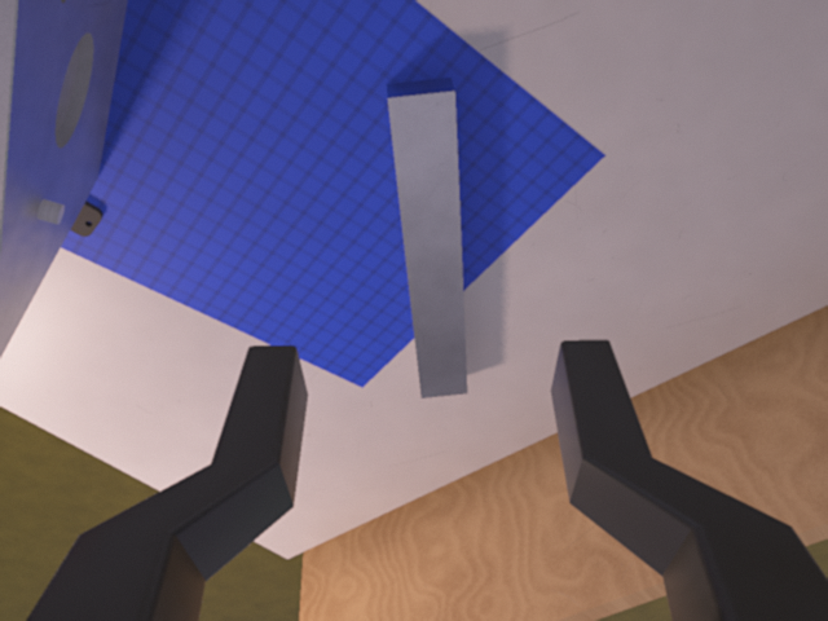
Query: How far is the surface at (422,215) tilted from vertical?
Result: 90 deg
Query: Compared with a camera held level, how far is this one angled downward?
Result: 48 deg
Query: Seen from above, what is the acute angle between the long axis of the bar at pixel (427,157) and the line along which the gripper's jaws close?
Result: 87 deg
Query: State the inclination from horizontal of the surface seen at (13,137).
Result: 88 deg
